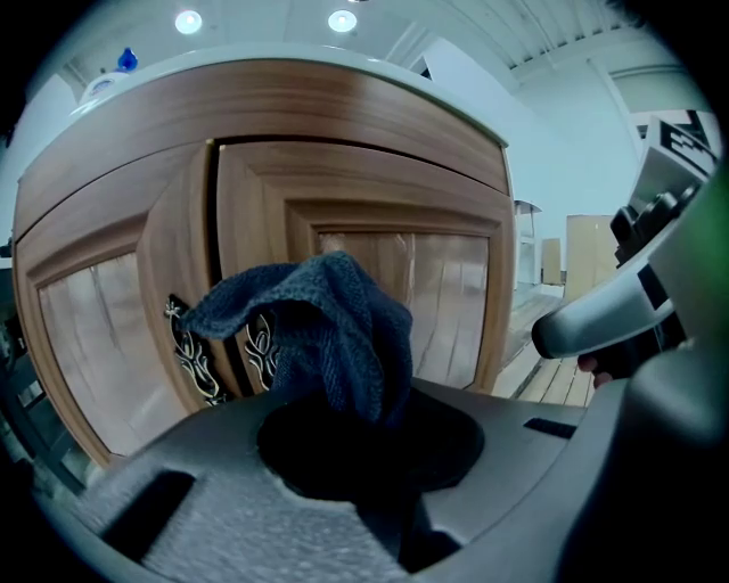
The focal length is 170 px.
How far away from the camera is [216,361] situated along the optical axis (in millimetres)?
69

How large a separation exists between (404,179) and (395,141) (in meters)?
0.028

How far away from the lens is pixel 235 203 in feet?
0.214

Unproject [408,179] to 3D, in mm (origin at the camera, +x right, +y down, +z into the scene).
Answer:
(29, -71, 99)

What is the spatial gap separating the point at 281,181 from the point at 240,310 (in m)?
0.064

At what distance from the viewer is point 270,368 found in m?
0.080

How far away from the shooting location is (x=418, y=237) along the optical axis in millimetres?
117

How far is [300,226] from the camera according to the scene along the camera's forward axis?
81 millimetres

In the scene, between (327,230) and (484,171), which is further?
(484,171)

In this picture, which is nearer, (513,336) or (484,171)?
(484,171)

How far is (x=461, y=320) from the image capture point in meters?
0.151

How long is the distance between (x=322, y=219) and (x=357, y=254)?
0.093ft

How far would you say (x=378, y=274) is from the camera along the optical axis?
0.108m

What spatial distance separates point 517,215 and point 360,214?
5.825 ft

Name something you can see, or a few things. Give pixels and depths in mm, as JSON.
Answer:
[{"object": "brown wooden cabinet doors", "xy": [387, 218], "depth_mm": 101}]

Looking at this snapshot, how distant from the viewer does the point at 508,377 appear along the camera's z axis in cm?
43.9

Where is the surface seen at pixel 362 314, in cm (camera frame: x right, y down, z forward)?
(0.0, 1.1, 7.2)

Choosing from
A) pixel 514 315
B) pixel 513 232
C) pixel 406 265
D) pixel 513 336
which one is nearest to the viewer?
pixel 406 265
